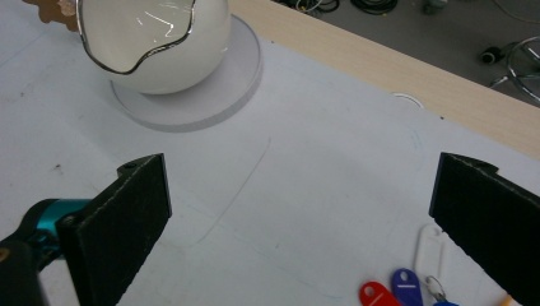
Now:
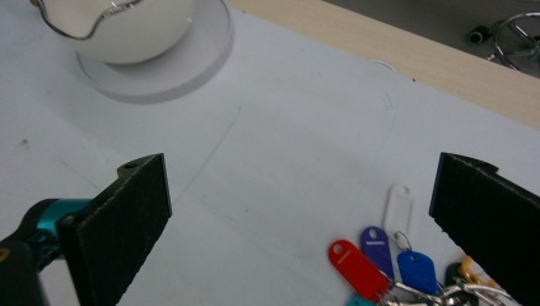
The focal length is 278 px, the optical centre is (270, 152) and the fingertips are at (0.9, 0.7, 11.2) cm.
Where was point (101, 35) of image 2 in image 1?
[141, 70]
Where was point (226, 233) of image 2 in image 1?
[257, 269]
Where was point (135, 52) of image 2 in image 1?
[171, 84]
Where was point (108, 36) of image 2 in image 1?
[148, 70]
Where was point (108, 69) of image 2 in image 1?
[143, 98]
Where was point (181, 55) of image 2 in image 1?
[214, 86]
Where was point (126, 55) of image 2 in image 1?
[162, 86]
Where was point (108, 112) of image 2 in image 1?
[140, 140]
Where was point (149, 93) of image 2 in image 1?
[181, 122]
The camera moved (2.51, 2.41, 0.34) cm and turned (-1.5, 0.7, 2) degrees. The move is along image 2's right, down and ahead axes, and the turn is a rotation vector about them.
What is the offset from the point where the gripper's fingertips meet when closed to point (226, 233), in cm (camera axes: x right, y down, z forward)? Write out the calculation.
In image 1: (257, 269)
Lens distortion: small
Without the rotation = (257, 269) rotated by (1.5, -0.7, -2) degrees = (258, 261)
Shift in x = 258 - 226 = 32 px
Pixels from centre = 258 - 270 = -12 px
Depth = (focal length × move right - pixels from centre × move ahead) / shift = (278 × 2.51 - (-12) × 0.34) / 32 = (697.78 - (-4.08)) / 32 = 701.86 / 32 = 21.9 cm
Right of the camera = (x - centre x) × depth / focal length = (226 - 270) × 21.9 / 278 = -3.5 cm
Down from the camera = (y - centre y) × depth / focal length = (233 - 152) × 21.9 / 278 = 6.4 cm
From the fingertips = (right, down, depth) - fingertips = (-3.5, 6.4, 21.9) - (0.9, 0.7, 11.2) = (-4.4, 5.7, 10.7) cm
Is that point where the fingertips would close? no
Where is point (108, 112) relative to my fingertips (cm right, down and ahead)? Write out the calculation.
In image 1: (140, 140)
Lens distortion: small
Without the rotation = (140, 140) rotated by (1.5, -0.7, -2) degrees = (135, 137)
Shift in x = 135 - 108 = 27 px
Pixels from centre = 135 - 270 = -135 px
Depth = (focal length × move right - pixels from centre × move ahead) / shift = (278 × 2.51 - (-135) × 0.34) / 27 = (697.78 - (-45.9)) / 27 = 743.68 / 27 = 27.5 cm
Right of the camera = (x - centre x) × depth / focal length = (108 - 270) × 27.5 / 278 = -16.0 cm
Down from the camera = (y - centre y) × depth / focal length = (112 - 152) × 27.5 / 278 = -4.0 cm
From the fingertips = (right, down, depth) - fingertips = (-16.0, -4.0, 27.5) - (0.9, 0.7, 11.2) = (-16.9, -4.7, 16.3) cm
Is that point where the fingertips would close? no
